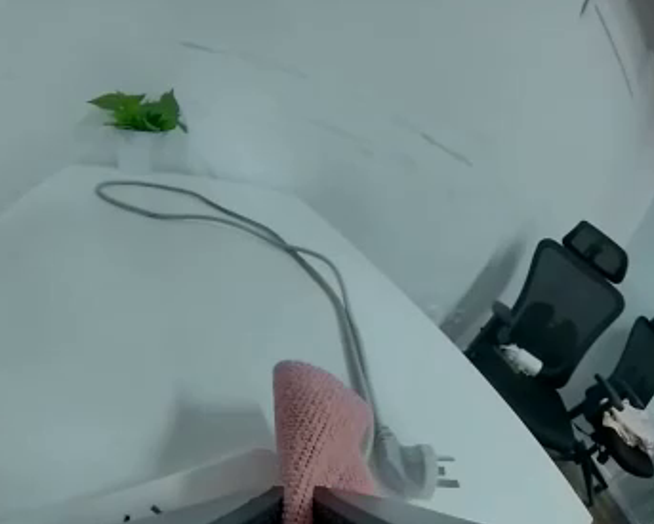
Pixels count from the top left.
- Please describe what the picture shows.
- The picture shows a white table with a pink textured cloth at the gripper, a looped grey cable with a plug, and a green plant in a white pot, with black office chairs standing beside the table.
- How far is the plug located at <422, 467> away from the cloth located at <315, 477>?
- They're about 9.0 cm apart.
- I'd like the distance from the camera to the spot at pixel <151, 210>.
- Somewhere near 41.8 cm.
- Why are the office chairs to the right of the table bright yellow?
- The office chairs are not yellow; they are black.
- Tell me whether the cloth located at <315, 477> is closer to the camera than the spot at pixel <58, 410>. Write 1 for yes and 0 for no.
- 1
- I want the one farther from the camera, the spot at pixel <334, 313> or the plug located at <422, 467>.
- It's the spot at pixel <334, 313>.
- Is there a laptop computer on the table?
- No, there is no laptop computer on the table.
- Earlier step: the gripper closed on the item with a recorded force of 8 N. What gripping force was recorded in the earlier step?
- 8 N.
